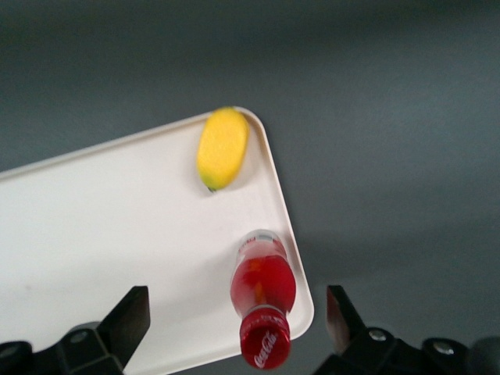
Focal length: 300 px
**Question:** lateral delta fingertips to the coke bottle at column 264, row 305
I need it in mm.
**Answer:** 17mm to the right to line up with the coke bottle at column 264, row 305.

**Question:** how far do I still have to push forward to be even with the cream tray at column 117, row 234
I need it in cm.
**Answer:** 19.2cm in the pointing direction.

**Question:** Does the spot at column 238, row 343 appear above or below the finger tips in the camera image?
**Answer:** The spot at column 238, row 343 appears below the finger tips in the camera image.

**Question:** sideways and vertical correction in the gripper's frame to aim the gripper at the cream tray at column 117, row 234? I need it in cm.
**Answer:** To center the cream tray at column 117, row 234 on the tool axis, the gripper moves 15.0cm to the left and 2.6cm down.

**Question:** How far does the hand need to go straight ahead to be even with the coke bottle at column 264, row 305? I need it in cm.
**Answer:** Around 4.1cm to go.

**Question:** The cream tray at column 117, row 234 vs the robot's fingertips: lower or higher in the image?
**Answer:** The cream tray at column 117, row 234 is higher in the image.

